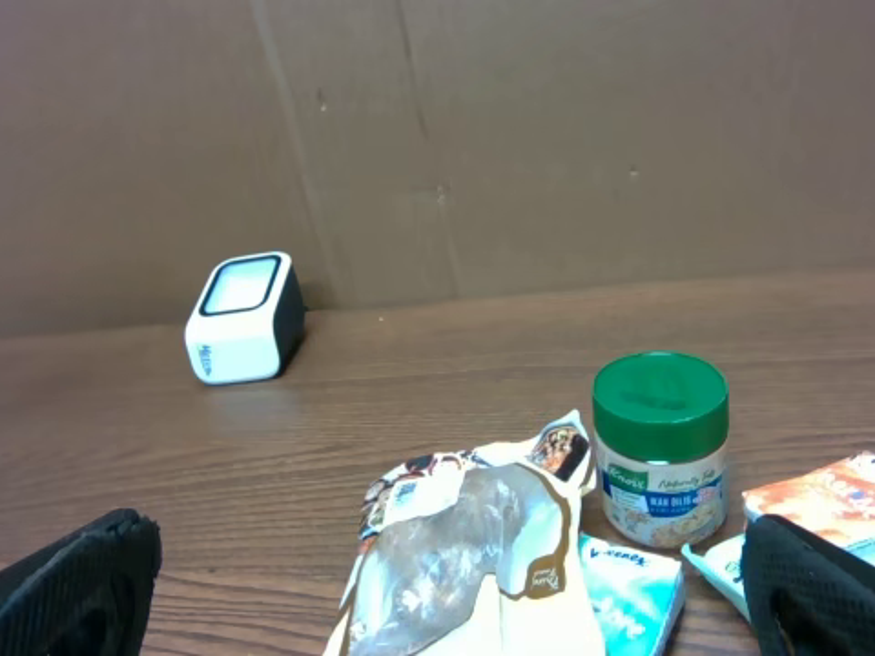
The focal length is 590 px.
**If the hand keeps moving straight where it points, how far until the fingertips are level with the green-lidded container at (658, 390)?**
about 7.1 in

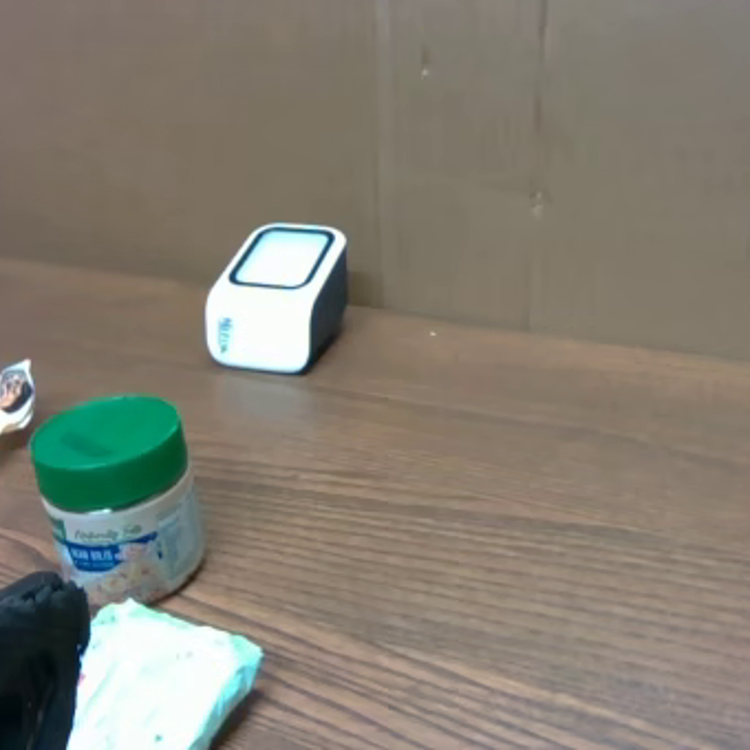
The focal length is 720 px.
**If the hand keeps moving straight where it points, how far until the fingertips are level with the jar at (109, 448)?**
about 7.8 in

